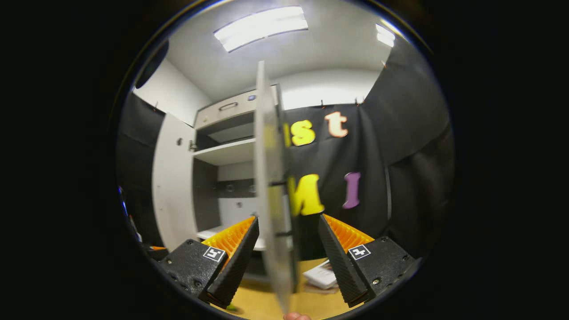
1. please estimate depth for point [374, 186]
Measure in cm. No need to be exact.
About 83 cm.
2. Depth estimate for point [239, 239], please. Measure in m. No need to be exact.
About 0.10 m.
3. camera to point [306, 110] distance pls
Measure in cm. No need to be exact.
About 103 cm.
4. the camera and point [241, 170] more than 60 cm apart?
Yes.
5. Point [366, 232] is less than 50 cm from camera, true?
No.
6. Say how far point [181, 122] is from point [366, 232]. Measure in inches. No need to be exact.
About 60 in.
